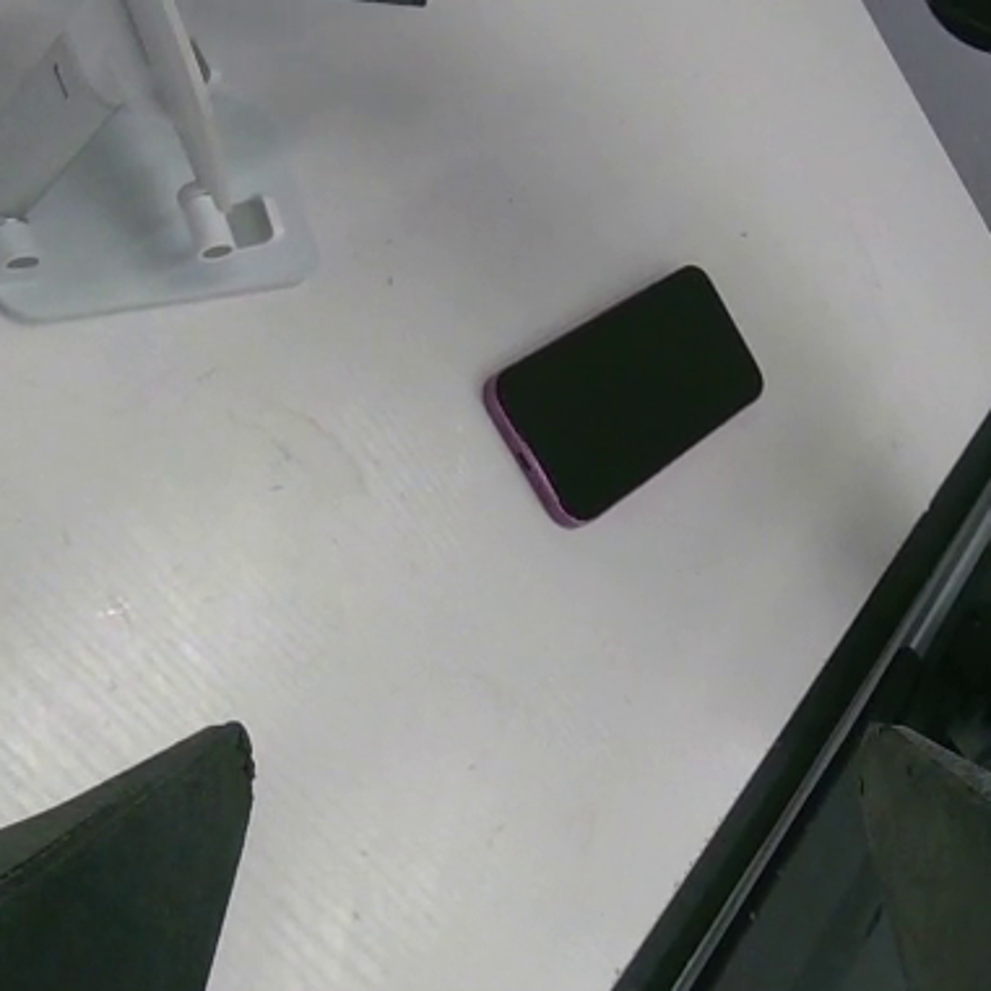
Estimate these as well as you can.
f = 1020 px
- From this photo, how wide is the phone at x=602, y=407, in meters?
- 0.070 m
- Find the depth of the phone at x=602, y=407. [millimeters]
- 431 mm
